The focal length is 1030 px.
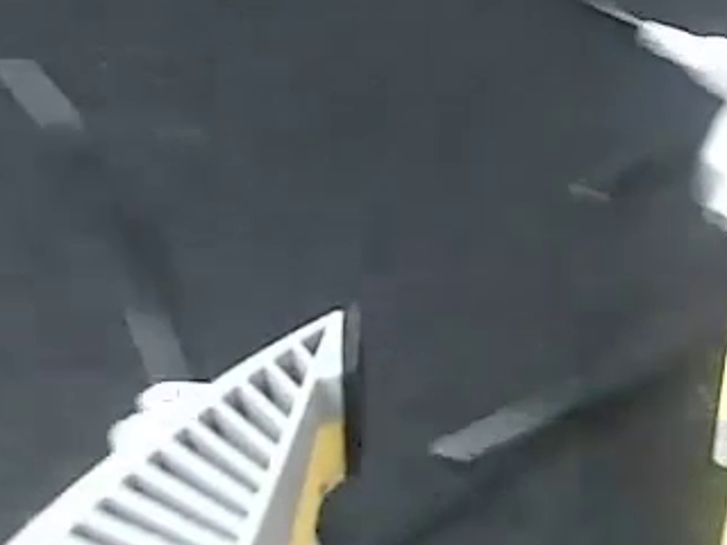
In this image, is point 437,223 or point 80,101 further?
point 80,101

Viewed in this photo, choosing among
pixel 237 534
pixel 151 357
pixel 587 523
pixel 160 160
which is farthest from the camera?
pixel 160 160

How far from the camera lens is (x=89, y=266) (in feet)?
0.908

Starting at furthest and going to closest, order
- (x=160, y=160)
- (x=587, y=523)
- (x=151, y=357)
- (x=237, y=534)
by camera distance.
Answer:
(x=160, y=160) → (x=151, y=357) → (x=587, y=523) → (x=237, y=534)

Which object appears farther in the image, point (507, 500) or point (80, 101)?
point (80, 101)

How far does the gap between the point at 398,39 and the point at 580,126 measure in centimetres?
6.1

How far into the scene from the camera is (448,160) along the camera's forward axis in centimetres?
28.8

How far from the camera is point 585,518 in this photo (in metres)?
0.244

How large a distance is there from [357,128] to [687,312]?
4.07 inches

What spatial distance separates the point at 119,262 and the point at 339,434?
6.89 inches

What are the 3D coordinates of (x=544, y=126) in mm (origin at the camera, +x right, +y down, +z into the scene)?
(52, -42, 292)

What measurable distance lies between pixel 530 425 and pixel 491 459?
13mm

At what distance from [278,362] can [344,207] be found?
0.557ft

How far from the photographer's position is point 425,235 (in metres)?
0.278

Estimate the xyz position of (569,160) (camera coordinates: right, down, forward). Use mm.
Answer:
(58, -31, 286)

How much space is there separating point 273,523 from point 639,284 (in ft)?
0.626

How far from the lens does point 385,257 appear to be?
0.903 feet

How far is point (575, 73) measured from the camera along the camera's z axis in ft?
0.982

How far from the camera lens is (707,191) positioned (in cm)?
27.9

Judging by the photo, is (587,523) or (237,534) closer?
(237,534)

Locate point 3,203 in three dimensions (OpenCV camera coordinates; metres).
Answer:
(-0.098, -0.019, 0.287)

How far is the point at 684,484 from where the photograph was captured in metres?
0.246

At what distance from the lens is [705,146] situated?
28.6cm
